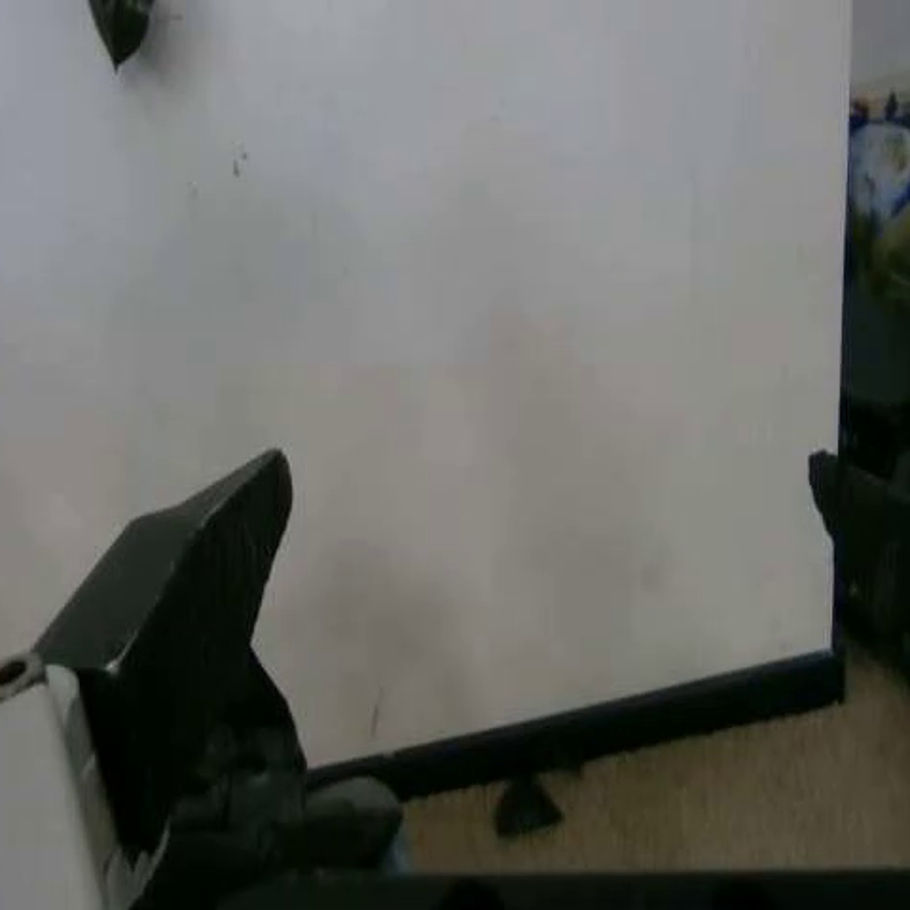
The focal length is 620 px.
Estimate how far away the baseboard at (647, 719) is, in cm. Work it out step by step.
Actual size ≈ 47.8 cm
Edge pixels: (384, 781), (842, 674)
Size in the image = √((842 − 384)² + (781 − 674)²) = 470 px
Depth = focal length × actual size / size in the image = 620 × 47.8 / 470 = 63.1 cm
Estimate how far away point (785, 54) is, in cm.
45.0
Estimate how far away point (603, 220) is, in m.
0.485
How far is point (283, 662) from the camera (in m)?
0.610
